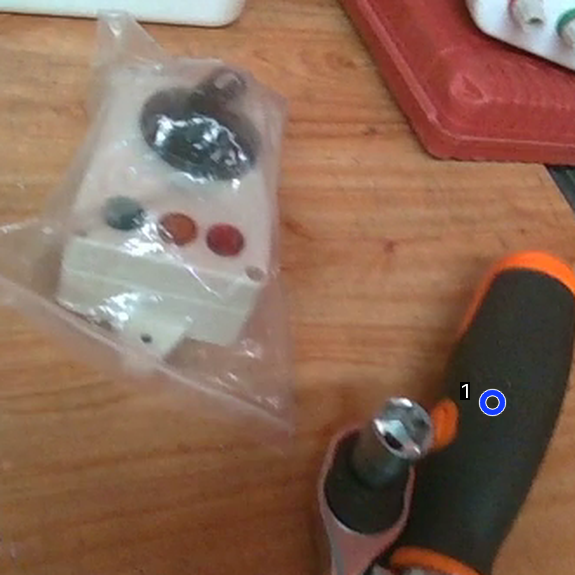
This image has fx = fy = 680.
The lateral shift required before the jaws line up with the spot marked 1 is 5 centimeters right.
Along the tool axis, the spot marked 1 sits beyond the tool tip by 8 centimeters.
